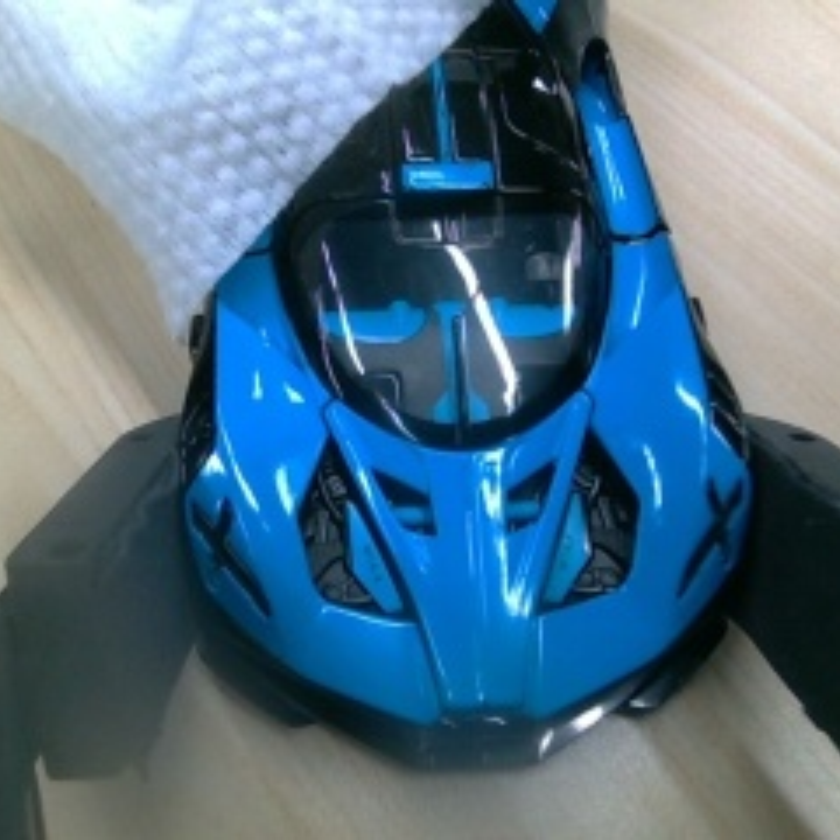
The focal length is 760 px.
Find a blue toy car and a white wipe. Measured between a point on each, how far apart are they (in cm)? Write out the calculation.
Blue toy car: pixel (463, 439), depth ≈ 7.8 cm
White wipe: pixel (190, 96), depth ≈ 9.6 cm
Gap across the image ≈ 5.4 cm
Depth gap = 9.6 - 7.8 = 1.8 cm
Straight-line distance = √(gap across the image² + depth gap²) = √(5.4² + 1.8²) = 5.7 cm
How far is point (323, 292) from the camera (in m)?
0.08
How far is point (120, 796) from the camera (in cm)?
9.3
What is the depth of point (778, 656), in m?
0.08
